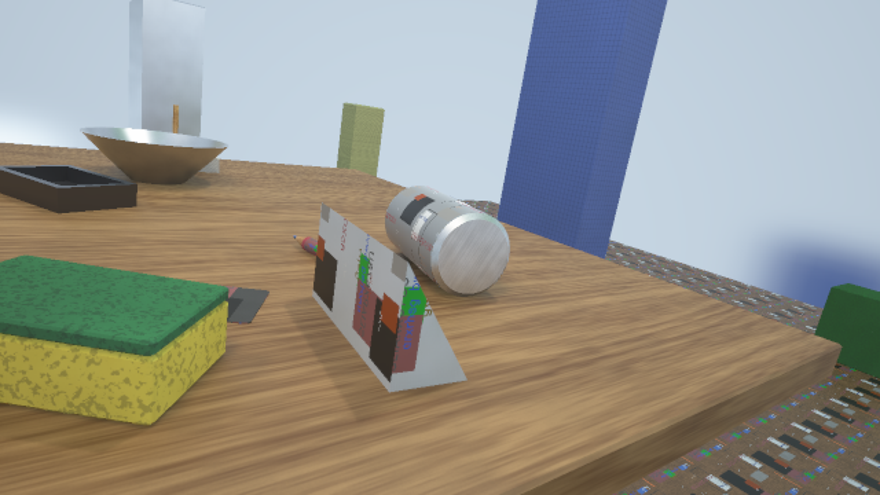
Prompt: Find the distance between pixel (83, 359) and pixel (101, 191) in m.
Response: 0.346

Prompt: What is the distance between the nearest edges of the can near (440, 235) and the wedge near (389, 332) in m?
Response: 0.044

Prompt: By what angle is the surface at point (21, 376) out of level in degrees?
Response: 90

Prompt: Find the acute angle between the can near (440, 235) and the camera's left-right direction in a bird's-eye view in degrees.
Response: 67

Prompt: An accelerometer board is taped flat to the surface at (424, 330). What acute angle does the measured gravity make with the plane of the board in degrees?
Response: 0

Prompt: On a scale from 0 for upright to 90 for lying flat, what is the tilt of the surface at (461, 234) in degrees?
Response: 1

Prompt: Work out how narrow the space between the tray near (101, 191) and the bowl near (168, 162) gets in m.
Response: 0.043

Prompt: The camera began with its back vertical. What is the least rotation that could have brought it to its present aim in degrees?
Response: 14

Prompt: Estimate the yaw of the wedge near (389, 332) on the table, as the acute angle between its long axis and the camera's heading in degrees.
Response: 32

